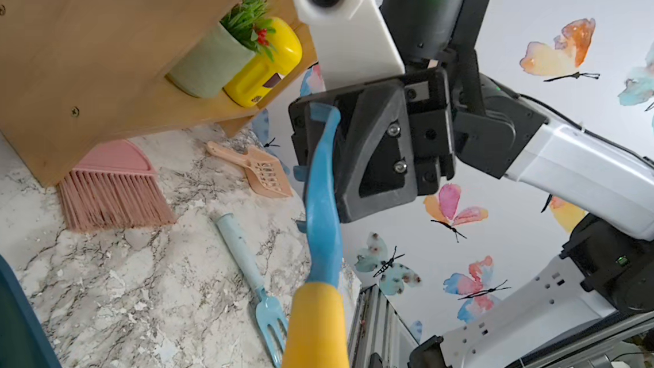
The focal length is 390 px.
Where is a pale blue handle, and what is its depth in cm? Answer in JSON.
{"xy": [226, 223], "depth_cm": 51.9}
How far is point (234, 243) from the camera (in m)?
0.513
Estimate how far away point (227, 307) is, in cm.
46.3
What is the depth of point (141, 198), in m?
0.428
